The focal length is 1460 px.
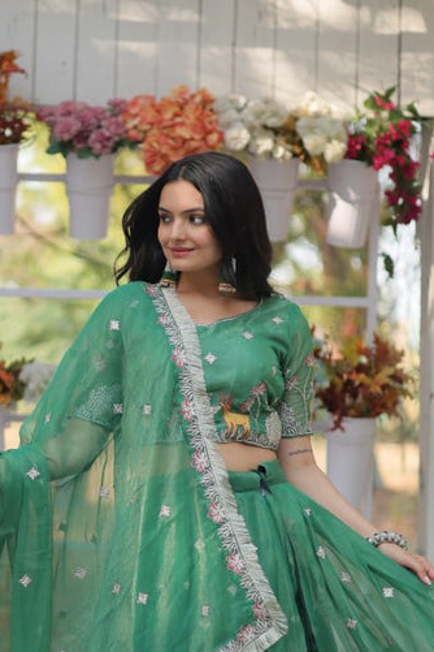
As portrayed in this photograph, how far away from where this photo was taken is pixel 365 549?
279cm

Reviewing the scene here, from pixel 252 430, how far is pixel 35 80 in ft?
6.58

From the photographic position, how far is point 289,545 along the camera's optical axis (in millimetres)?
2713

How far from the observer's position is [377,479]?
1231 cm

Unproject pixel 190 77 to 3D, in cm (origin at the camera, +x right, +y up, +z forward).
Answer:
(-8, 75, 447)

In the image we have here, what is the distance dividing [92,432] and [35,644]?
1.38 ft

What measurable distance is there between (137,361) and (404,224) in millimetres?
1828

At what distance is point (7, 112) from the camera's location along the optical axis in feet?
13.9

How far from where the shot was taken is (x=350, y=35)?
4.50 meters

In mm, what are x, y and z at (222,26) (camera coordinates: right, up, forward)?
(16, 906, 4486)

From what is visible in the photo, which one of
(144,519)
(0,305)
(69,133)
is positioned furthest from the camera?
(0,305)

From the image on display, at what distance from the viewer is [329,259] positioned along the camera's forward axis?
982cm

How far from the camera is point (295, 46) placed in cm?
449

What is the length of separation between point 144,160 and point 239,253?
1.42m

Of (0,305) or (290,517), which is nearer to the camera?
(290,517)

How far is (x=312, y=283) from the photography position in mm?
10211

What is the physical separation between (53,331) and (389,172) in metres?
7.34

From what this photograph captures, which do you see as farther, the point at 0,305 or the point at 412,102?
the point at 0,305

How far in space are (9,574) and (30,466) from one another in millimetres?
216

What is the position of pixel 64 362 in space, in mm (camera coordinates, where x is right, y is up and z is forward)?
(-295, -70, 2804)

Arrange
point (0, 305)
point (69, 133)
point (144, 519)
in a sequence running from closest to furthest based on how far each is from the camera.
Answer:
point (144, 519) → point (69, 133) → point (0, 305)

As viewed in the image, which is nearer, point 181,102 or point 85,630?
point 85,630

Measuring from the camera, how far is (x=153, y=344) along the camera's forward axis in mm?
2732
